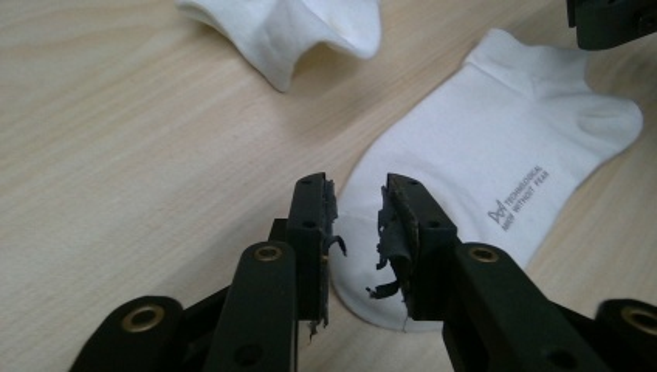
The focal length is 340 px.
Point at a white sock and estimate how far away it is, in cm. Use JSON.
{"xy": [507, 135], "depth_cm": 16.8}
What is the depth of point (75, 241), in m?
0.112
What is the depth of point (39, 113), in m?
0.127
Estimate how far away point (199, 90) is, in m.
0.144
